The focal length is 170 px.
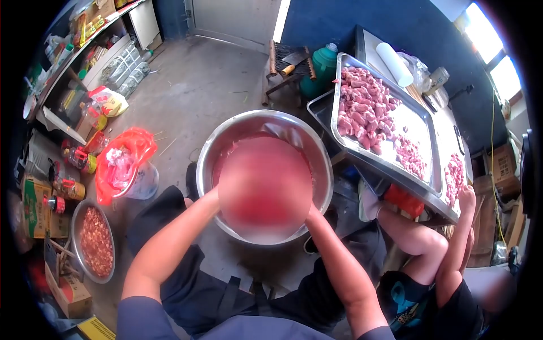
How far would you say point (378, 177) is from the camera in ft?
2.094

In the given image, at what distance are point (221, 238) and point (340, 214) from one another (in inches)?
23.58

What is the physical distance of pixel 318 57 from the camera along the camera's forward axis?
0.718 meters

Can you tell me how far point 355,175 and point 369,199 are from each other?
0.219 metres

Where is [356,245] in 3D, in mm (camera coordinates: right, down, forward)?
(188, 155, 326)

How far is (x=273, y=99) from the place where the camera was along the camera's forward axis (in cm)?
93.9

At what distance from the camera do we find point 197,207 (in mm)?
327

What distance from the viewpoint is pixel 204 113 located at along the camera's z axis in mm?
850

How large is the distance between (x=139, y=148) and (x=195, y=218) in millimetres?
486

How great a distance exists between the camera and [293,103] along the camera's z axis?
0.936 m

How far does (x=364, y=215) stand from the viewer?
701 mm

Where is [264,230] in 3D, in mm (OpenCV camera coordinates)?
(-17, 149, 449)

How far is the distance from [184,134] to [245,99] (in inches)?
15.29

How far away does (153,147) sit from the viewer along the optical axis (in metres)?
0.585

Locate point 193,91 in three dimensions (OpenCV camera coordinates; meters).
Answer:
(-0.462, -0.496, 0.879)

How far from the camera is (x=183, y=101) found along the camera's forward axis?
85.0 cm
